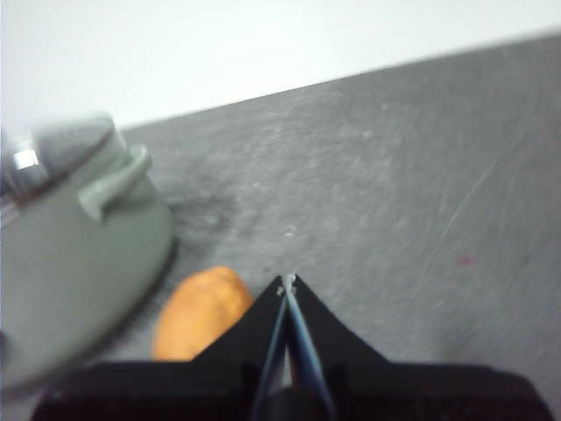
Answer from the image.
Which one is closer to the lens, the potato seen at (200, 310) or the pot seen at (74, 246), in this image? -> The potato
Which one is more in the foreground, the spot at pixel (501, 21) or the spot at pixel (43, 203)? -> The spot at pixel (43, 203)
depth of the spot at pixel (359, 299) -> 0.287 m
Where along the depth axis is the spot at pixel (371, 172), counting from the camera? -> 0.429 m
